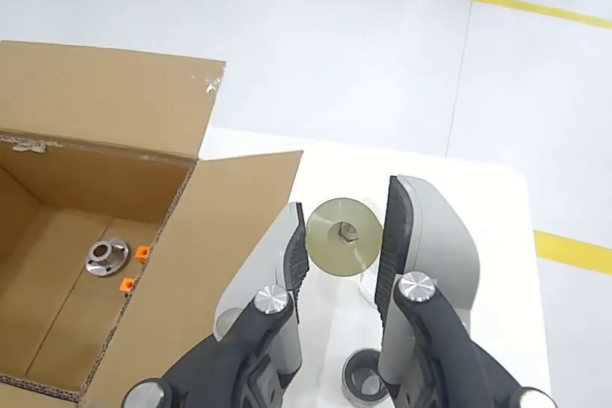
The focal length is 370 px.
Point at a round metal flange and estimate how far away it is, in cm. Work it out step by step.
Location: (106, 257)
Endpoints: (107, 238), (107, 276)
Size in pixels = 276 − 238 = 38 px
Physical size ≈ 4.8 cm
Distance from the camera = focal length × physical size ÷ size in pixels = 370 × 4.8 ÷ 38 = 46.7 cm
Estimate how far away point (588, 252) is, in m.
1.16
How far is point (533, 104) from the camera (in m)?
1.54
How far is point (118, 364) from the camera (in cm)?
26.3
